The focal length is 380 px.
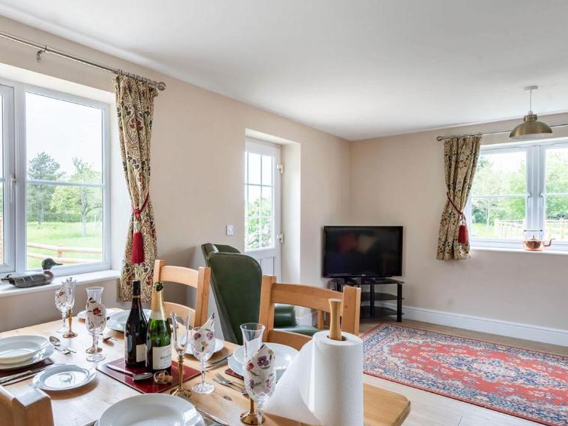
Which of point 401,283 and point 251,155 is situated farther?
point 401,283

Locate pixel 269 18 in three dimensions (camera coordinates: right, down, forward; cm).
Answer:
(-9, -107, 212)

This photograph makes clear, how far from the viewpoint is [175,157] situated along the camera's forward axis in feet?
9.58

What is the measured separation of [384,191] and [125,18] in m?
4.05

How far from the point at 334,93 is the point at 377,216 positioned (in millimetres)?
2409

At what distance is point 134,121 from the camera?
251 centimetres

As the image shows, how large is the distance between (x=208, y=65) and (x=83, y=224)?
1440 mm

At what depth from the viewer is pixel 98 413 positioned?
1.03m

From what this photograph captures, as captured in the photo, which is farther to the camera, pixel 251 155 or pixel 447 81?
pixel 251 155

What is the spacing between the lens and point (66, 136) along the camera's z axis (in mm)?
2466

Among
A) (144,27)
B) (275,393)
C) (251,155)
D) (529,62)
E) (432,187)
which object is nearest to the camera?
(275,393)

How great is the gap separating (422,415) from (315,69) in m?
2.55

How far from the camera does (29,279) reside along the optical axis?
6.76 feet

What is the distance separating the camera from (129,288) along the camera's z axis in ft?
8.26

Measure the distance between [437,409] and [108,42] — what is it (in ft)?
10.9

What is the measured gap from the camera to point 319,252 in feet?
16.1

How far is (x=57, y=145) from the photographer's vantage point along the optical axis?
2404 millimetres

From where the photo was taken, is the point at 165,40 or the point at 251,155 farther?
the point at 251,155

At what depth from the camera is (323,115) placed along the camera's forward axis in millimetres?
4214

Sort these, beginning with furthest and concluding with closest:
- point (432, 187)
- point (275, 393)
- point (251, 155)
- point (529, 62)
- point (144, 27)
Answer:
point (432, 187) → point (251, 155) → point (529, 62) → point (144, 27) → point (275, 393)

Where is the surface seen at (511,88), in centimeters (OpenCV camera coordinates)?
(192, -106, 345)

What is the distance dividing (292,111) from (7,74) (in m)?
2.58

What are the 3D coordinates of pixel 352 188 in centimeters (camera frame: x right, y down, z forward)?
(96, -35, 565)
